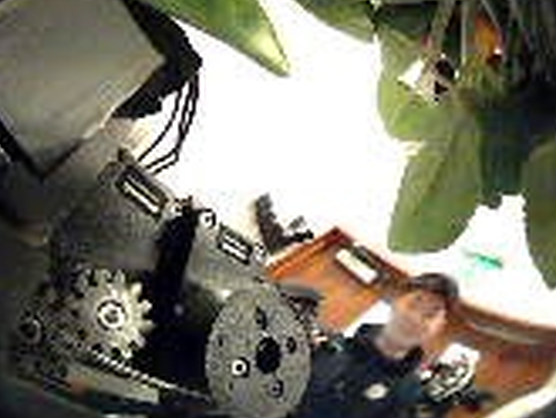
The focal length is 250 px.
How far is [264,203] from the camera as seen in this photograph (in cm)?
130.5

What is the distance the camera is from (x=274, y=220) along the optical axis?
1355 millimetres

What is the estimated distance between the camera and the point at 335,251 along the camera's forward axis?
5.231ft

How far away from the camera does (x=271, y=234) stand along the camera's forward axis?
1.386 m
